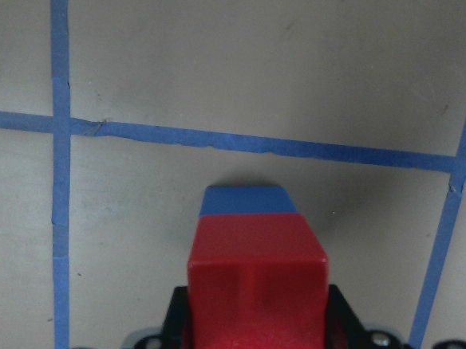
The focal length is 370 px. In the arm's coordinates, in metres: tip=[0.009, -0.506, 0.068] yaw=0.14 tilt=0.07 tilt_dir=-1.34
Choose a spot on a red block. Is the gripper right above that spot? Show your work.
Red block: pixel (257, 277)
Where the gripper would land: (255, 306)
Offset right in the image ≈ 0.000 m
Offset up in the image ≈ 0.025 m
Image right, in the arm's axes = (cos(yaw), sin(yaw)) = (cos(0.14), sin(0.14)) = (0.990, 0.140)
Image up, in the arm's axes = (-sin(yaw), cos(yaw)) = (-0.140, 0.990)
Move = offset right · image right + offset up · image up = 0.000 · (0.990, 0.140) + 0.025 · (-0.140, 0.990) = (-0.004, 0.025) m
Target = tip + move = (0.009, -0.506) + (-0.004, 0.025) = (0.005, -0.481) m
Distance to move = √((-0.004)² + 0.025²) = 0.025 m
Lined up (within 0.02 m)? 0.025 ≥ 0.02, so no
